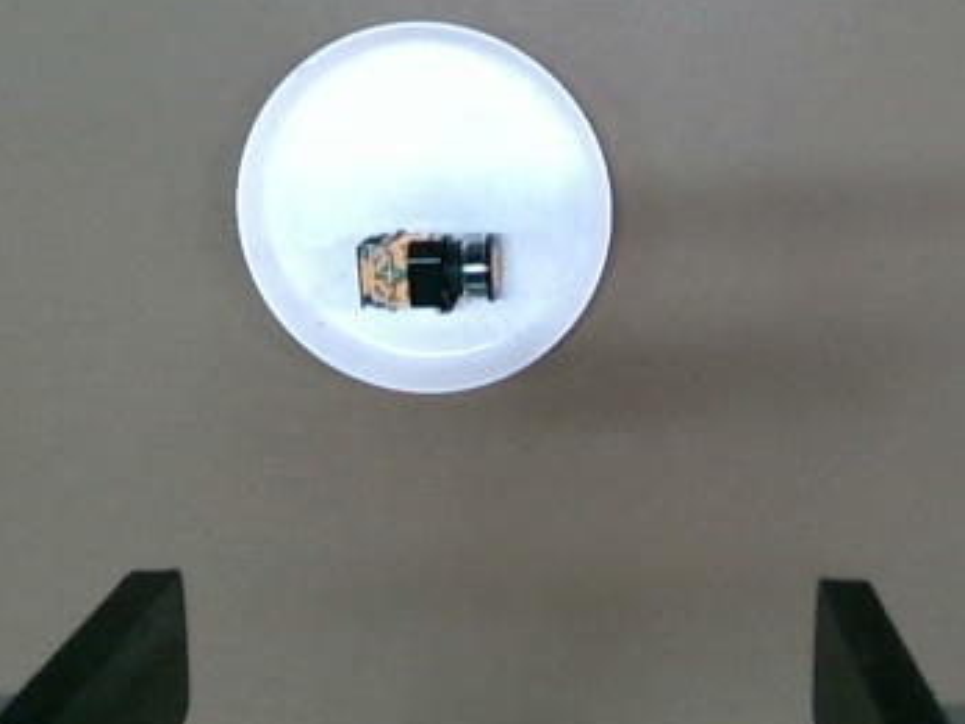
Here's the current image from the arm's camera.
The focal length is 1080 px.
1. I need to point straight at the white round plate @ (x=417, y=126). How much left/right, how much up/down, in centimeters? Answer in JSON. Positive means right and up.
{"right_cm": -6.7, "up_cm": 6.1}
2. What is the forward (approach-axis) distance from the jaw tips to the white round plate @ (x=417, y=126), in centimeters? Answer in JSON.
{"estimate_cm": 37.9}
